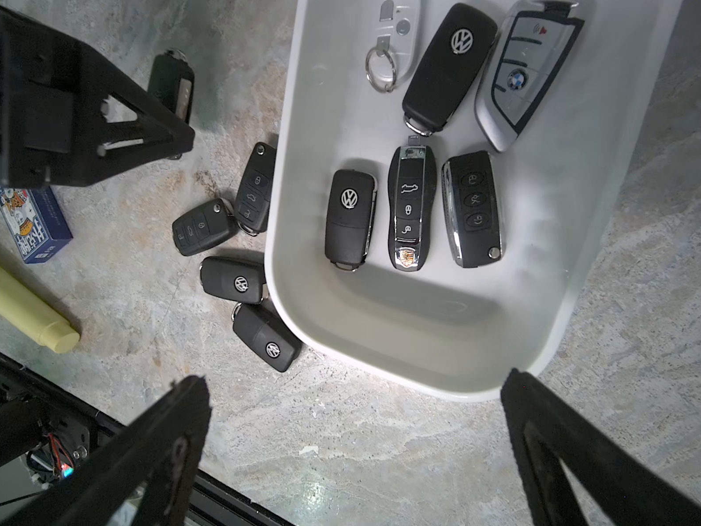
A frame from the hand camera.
the blue card box located at 33,220 fingertip range:
41 cm
